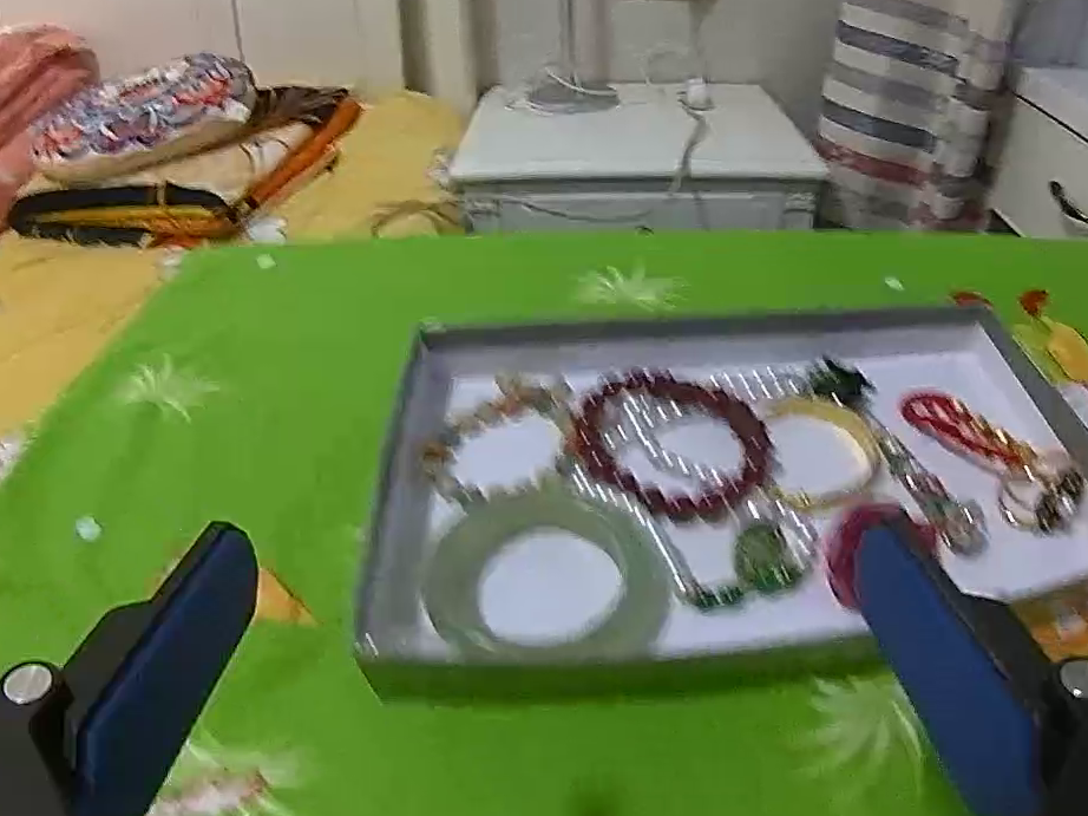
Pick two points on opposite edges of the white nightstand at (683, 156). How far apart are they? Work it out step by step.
Physical span ≈ 52.1 cm
Edge pixels: (453, 159), (816, 155)
Span in pixels = √((816 - 453)² + (159 - 155)²) = 363 px
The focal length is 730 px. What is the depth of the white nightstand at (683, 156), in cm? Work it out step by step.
Distance from the camera = focal length · physical span / span in pixels = 730 · 52.1 / 363 = 104.8 cm
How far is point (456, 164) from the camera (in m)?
0.995
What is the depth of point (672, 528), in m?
0.271
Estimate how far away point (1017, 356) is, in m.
0.306
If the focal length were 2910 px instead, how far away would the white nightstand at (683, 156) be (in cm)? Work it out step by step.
Distance from the camera = focal length · physical span / span in pixels = 2910 · 52.1 / 363 = 417.7 cm
